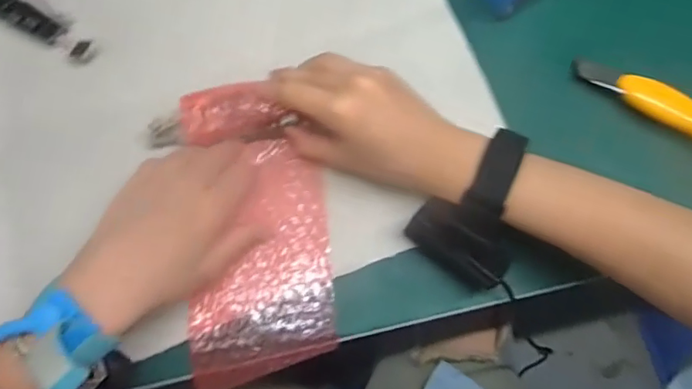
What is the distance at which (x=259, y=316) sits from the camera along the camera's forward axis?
1.184 ft

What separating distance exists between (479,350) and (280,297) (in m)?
0.321

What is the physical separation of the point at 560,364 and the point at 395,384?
0.669 metres

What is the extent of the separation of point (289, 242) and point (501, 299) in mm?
155

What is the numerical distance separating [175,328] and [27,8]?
28.2 centimetres

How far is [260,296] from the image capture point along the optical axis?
1.190 ft

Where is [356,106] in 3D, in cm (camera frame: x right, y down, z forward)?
(0.6, -5.5, 32.7)

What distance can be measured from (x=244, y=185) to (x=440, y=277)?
0.160m

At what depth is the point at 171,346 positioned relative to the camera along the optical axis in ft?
1.201

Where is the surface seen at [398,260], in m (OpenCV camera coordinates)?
(0.039, 0.050, 0.403)

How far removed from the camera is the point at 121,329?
0.937ft

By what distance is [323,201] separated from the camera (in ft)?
1.247

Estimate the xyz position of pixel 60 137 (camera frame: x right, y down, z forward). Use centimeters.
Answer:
(-21.3, -4.2, 39.5)

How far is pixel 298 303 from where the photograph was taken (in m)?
0.364

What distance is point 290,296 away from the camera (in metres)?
0.364

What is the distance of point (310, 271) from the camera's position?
1.214 ft

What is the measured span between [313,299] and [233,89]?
0.519ft

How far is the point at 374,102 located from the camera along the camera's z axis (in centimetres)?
32.9

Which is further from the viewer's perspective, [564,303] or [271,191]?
[564,303]

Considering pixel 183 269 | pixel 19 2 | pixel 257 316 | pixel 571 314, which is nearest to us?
pixel 183 269

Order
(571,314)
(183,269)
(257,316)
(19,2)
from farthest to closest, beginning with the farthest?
1. (571,314)
2. (19,2)
3. (257,316)
4. (183,269)

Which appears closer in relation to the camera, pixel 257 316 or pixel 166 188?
pixel 166 188

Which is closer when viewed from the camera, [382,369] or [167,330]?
[167,330]
